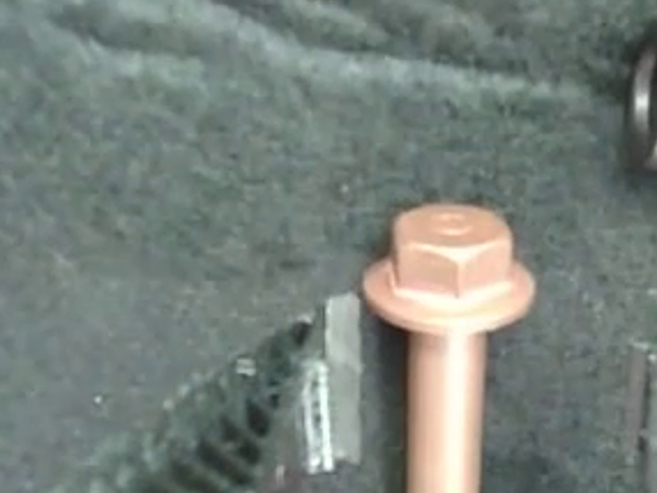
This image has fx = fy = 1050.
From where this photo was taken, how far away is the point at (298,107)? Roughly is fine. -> 12 cm
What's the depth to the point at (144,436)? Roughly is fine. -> 11 cm
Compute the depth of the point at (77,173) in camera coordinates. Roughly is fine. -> 13 cm
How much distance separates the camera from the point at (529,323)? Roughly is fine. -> 13 cm
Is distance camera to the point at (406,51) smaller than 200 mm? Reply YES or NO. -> YES
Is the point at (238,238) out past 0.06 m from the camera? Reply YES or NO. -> YES
